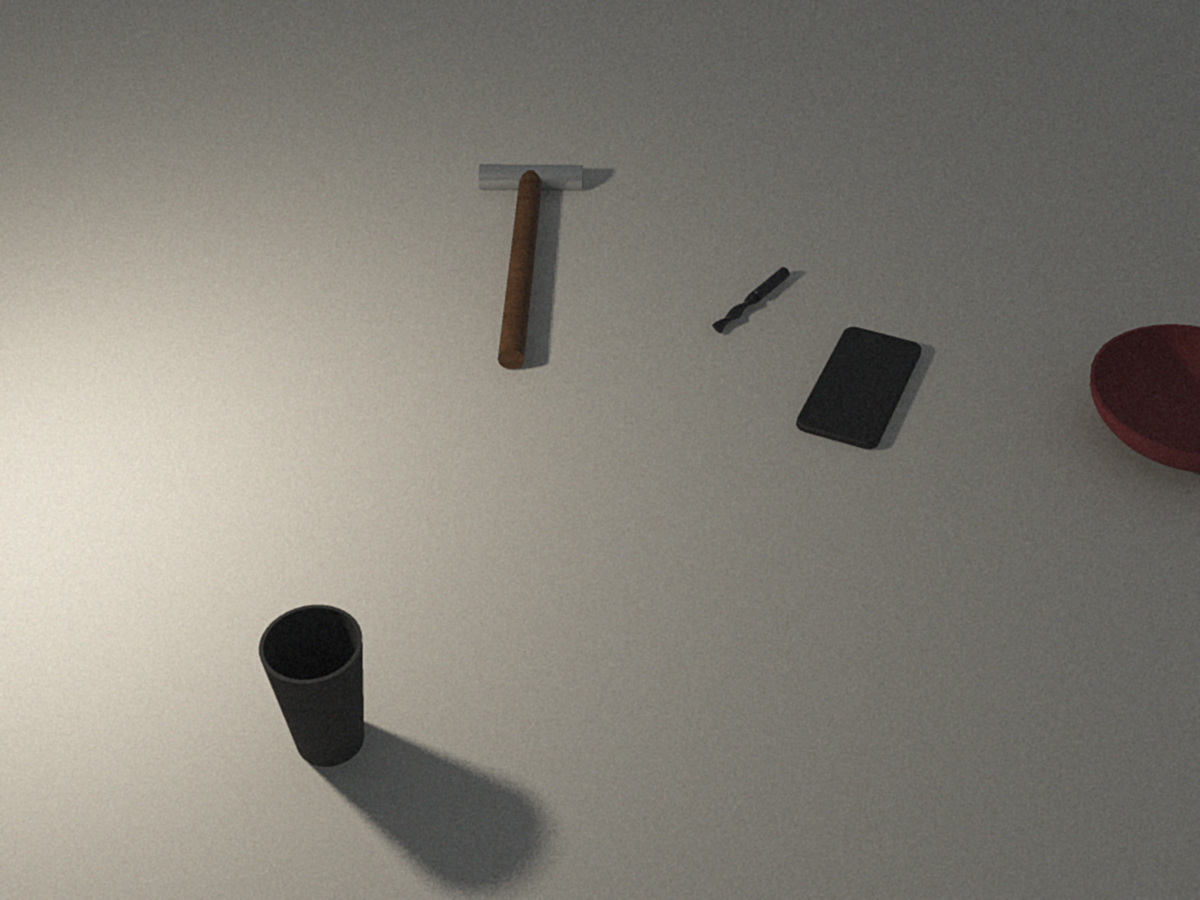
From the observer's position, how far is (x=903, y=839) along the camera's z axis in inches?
42.70

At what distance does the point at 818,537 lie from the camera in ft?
4.263

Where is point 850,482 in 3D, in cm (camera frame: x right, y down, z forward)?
(21.5, 2.8, 134.7)

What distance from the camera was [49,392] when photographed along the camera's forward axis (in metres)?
1.446

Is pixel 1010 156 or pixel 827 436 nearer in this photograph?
pixel 827 436

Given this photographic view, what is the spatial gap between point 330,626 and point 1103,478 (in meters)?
0.674

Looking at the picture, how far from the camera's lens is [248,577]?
4.175ft

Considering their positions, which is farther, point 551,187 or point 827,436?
point 551,187

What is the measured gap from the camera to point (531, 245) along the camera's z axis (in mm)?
1574

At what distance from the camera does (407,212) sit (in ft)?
5.437

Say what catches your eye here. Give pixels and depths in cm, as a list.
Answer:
- cup [323,701]: 107.2 cm

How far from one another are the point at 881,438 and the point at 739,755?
36.9 centimetres

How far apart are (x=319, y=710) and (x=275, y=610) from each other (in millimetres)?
186

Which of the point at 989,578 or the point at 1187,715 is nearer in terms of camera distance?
the point at 1187,715

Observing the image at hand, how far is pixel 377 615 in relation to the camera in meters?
1.241

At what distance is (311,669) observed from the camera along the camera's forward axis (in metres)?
1.137

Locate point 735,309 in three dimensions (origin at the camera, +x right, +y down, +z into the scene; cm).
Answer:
(13.0, -13.5, 151.2)

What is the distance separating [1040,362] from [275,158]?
852mm
